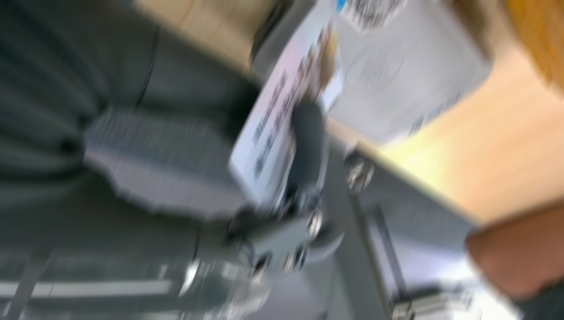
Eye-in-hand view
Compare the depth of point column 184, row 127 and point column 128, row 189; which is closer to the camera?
Point column 184, row 127.

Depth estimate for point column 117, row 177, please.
Approx. 1.23 meters.

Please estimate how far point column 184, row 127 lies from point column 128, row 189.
Approx. 0.48 meters.

